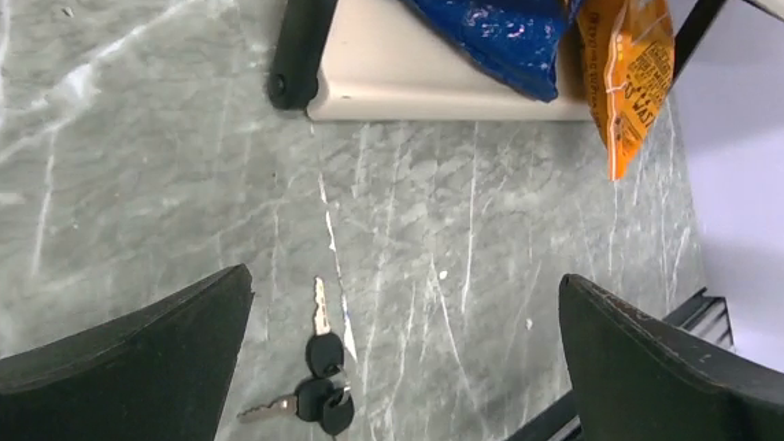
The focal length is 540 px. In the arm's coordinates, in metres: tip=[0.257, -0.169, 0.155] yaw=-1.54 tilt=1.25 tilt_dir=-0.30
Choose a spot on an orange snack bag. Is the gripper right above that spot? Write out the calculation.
Orange snack bag: at (625, 23)
Where the gripper would land: (194, 304)
Offset right in the picture ~ 0.245 m
Offset up in the picture ~ 0.214 m
Picture right, in the arm's axes = (cos(yaw), sin(yaw)) = (cos(-1.54), sin(-1.54)) = (0.031, -1.000)
Picture up, in the arm's axes = (-sin(yaw), cos(yaw)) = (1.000, 0.031)
Move = offset right * picture right + offset up * picture up = 0.245 * (0.031, -1.000) + 0.214 * (1.000, 0.031) = (0.222, -0.238) m
Goal = tip + move = (0.257, -0.169) + (0.222, -0.238) = (0.479, -0.407) m
Distance to move = sqrt(0.222**2 + (-0.238)**2) = 0.325 m
Lined up (within 0.02 m)? 0.325 >= 0.02, so no
